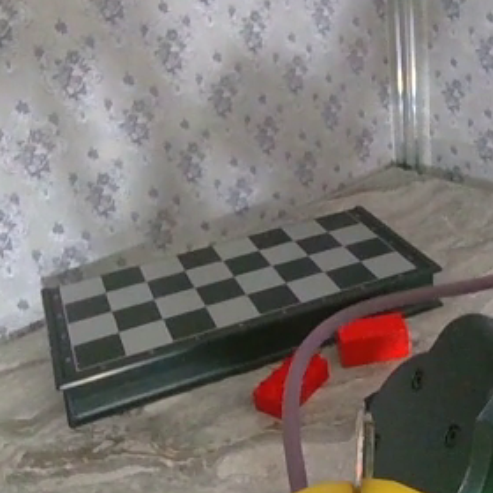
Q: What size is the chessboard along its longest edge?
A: 0.353 metres.
